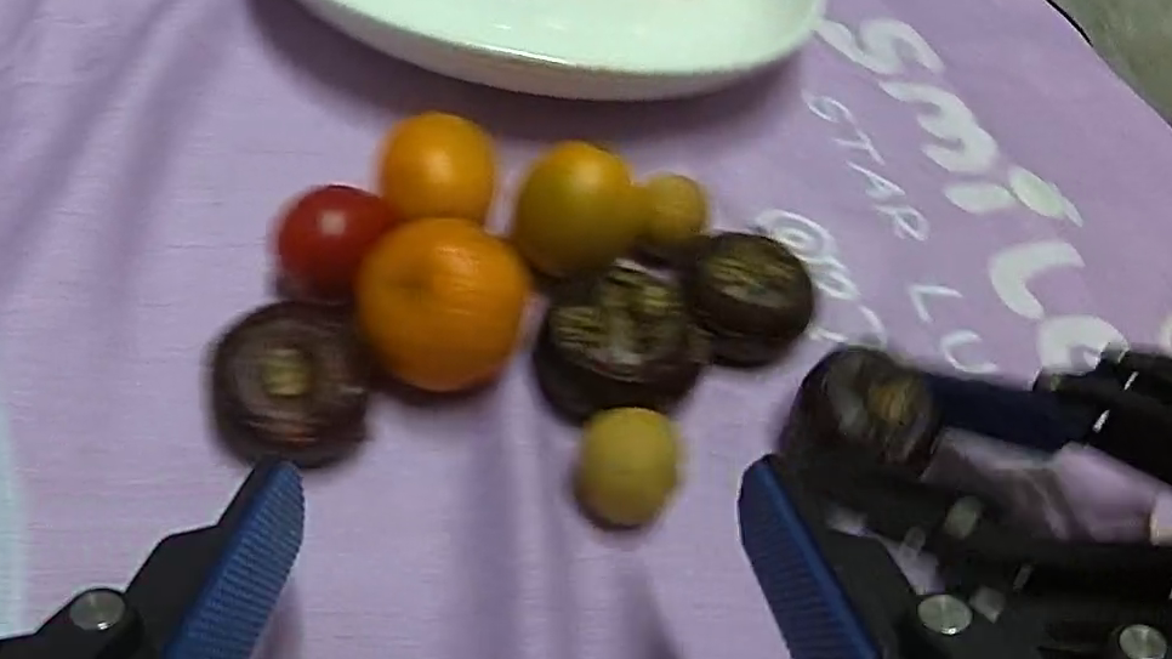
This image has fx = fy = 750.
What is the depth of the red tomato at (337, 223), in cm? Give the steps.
Actual size ≈ 2.9 cm
Opposite edges: (296, 285), (360, 189)
Apparent size = √((360 − 296)² + (285 − 189)²) = 115 px
Depth = focal length × actual size ÷ apparent size = 750 × 2.9 ÷ 115 = 18.9 cm
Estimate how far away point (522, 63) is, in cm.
22.4
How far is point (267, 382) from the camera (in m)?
0.158
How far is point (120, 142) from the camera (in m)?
0.209
